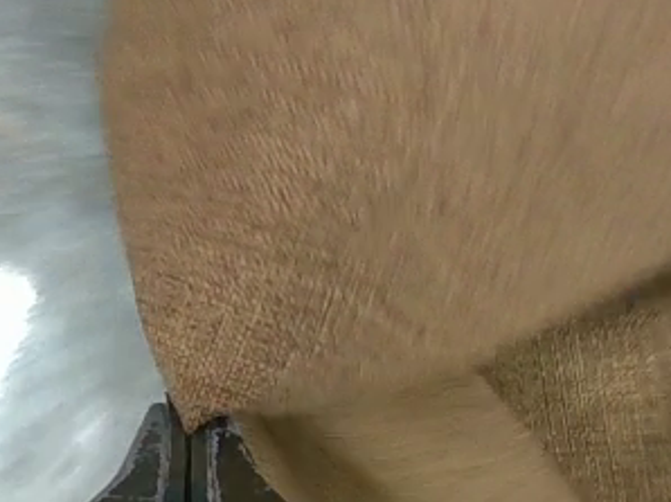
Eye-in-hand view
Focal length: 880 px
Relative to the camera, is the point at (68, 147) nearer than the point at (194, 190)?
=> No.
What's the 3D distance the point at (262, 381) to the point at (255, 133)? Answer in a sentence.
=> The point at (262, 381) and the point at (255, 133) are 5.3 cm apart.
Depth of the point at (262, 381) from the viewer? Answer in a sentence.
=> As far as I can tell, the point at (262, 381) is 15.9 cm from the camera.
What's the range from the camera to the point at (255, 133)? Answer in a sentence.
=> Looking through the camera, the point at (255, 133) is about 18.1 cm away.
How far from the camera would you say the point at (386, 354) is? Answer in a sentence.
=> As far as I can tell, the point at (386, 354) is 17.5 cm from the camera.
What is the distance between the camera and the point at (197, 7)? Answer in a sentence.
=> From the lens, the point at (197, 7) is about 19.4 cm away.
